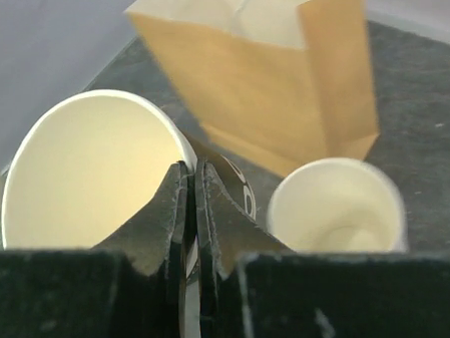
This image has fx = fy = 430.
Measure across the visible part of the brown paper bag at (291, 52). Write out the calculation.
True span ~ 22.4 cm
Endpoints: (162, 68), (368, 44)
Span in pixels = sqrt((368 - 162)**2 + (68 - 44)**2) = 207 px
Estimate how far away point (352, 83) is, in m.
0.449
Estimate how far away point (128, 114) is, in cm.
17.7
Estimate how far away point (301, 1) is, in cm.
36.4
